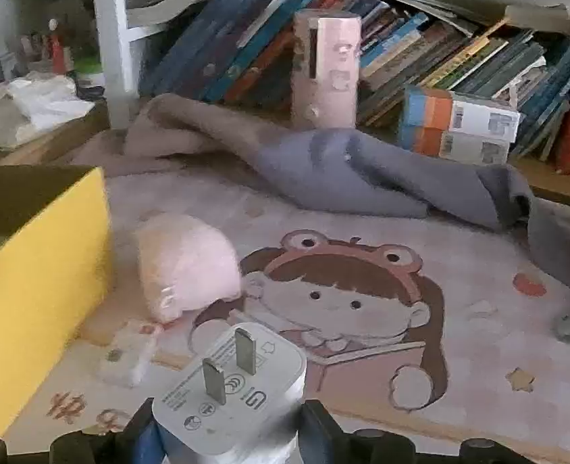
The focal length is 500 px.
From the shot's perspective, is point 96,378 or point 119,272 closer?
point 96,378

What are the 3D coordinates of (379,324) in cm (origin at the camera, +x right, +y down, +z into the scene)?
(8.2, 7.8, 42.5)

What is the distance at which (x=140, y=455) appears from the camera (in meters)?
0.10

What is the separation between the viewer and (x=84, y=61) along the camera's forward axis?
2.736 feet

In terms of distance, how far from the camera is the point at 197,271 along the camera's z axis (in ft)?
1.26

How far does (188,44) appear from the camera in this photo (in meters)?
0.74

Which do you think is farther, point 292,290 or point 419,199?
point 419,199

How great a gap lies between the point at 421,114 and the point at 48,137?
0.52 meters

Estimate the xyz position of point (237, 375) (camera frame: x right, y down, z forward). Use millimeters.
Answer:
(-12, 35, 121)

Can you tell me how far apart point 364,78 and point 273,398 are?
629 mm

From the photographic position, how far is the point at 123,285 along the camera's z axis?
454 millimetres

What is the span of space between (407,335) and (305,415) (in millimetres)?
313

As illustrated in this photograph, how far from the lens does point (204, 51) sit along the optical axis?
740mm

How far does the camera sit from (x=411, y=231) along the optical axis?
55.5 centimetres

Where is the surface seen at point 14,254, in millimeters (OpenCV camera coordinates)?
(-180, 12, 302)

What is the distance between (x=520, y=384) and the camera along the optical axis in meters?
0.37

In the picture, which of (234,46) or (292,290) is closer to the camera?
(292,290)

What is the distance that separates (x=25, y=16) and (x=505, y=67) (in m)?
0.98

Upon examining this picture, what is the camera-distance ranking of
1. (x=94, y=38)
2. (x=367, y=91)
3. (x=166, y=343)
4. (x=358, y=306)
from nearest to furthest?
1. (x=166, y=343)
2. (x=358, y=306)
3. (x=367, y=91)
4. (x=94, y=38)

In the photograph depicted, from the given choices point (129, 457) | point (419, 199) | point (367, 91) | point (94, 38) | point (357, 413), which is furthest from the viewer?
point (94, 38)

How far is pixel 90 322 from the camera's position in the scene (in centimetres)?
40.8

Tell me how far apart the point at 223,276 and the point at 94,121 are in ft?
1.67

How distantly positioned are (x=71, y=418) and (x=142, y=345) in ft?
0.26
